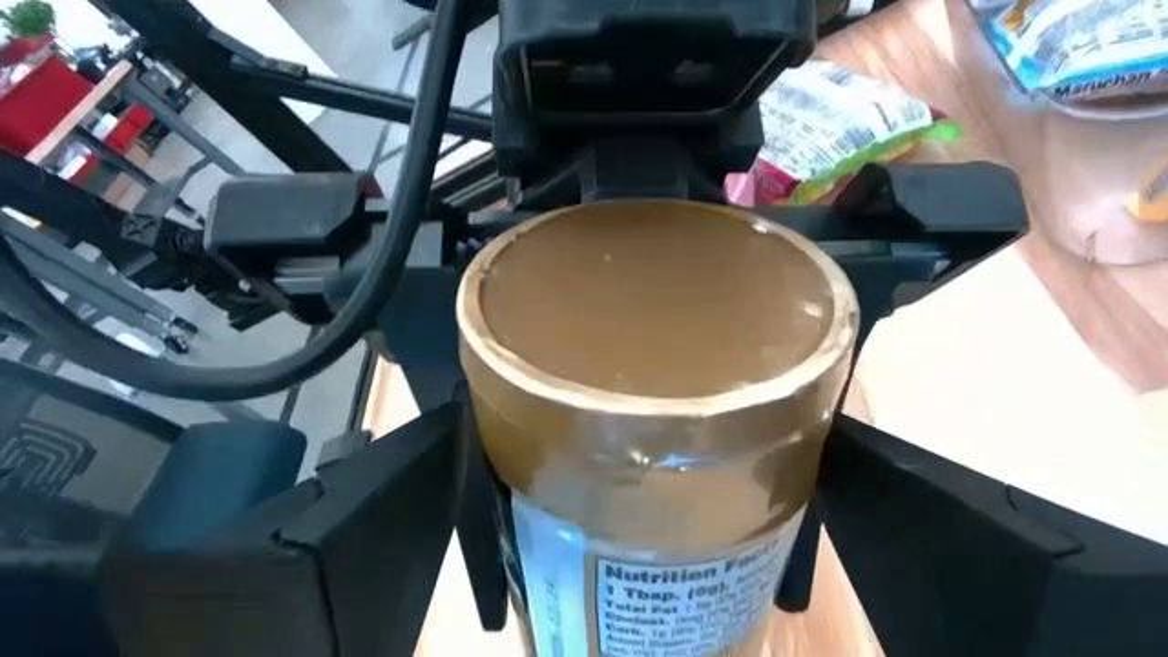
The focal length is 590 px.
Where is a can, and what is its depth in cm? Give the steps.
Pixel: (659, 312)
Edge pixels: (479, 427), (827, 427)
Apparent size = 827 - 479 = 348 px
Real size ≈ 4.9 cm
Depth = focal length · real size / apparent size = 590 · 4.9 / 348 = 8.3 cm
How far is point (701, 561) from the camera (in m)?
0.084
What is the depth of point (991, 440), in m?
0.273
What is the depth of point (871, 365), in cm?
32.2
